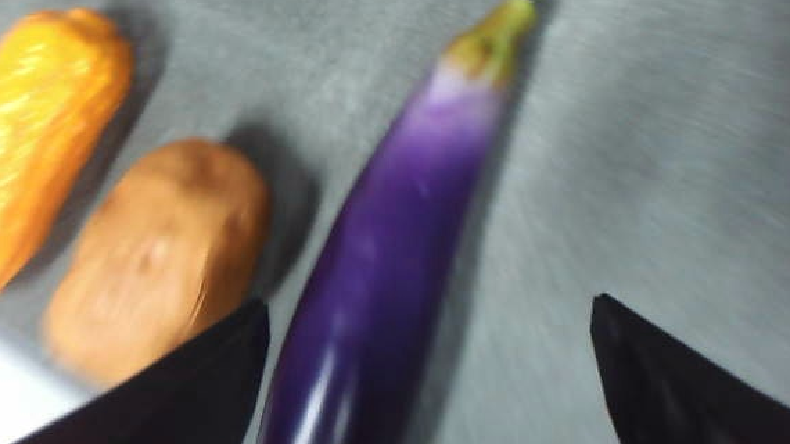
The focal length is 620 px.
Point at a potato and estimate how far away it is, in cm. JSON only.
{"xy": [154, 254], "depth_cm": 20.9}
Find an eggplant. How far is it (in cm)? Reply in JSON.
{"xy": [377, 280], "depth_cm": 19.6}
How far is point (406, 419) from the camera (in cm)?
20.4
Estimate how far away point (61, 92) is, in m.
0.242
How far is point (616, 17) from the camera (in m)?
0.226
